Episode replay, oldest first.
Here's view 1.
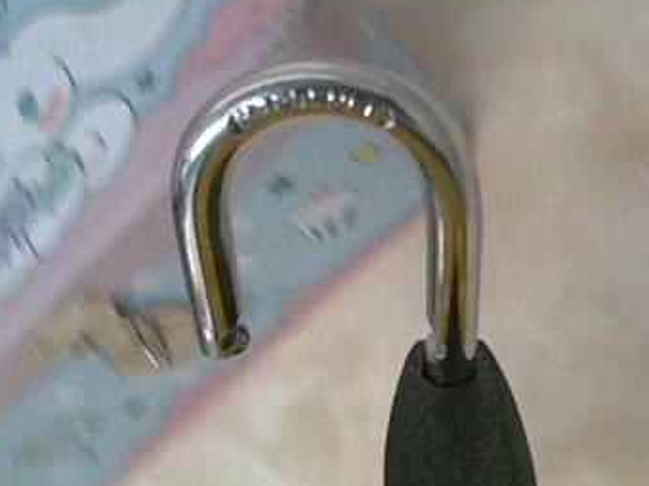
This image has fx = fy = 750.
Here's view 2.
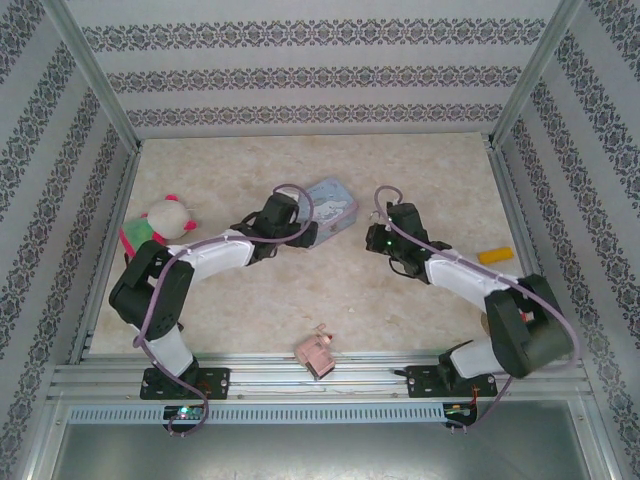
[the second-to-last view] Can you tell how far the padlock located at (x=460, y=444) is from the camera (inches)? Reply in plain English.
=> About 3.0 inches.
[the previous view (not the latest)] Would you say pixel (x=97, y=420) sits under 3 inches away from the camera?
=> no
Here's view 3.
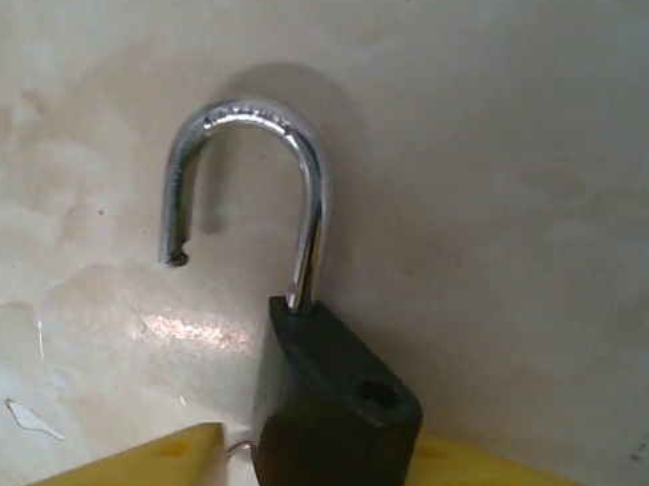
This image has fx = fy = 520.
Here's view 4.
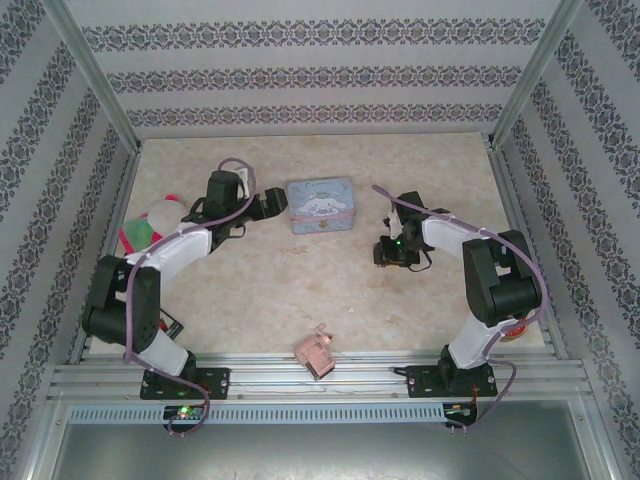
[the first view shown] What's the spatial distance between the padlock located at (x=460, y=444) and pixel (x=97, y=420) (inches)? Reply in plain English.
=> About 5.7 inches, straight-line.
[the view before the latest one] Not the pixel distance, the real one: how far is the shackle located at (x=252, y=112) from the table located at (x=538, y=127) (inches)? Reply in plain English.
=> approx 1.6 inches
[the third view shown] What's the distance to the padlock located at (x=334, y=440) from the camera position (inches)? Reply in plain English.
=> 2.7 inches from the camera.
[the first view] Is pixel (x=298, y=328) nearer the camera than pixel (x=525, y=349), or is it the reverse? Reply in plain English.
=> Should be pixel (x=525, y=349).
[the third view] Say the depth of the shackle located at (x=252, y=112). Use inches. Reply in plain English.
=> Estimated at 3.1 inches.
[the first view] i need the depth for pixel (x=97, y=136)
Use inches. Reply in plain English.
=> About 6.1 inches from the camera.
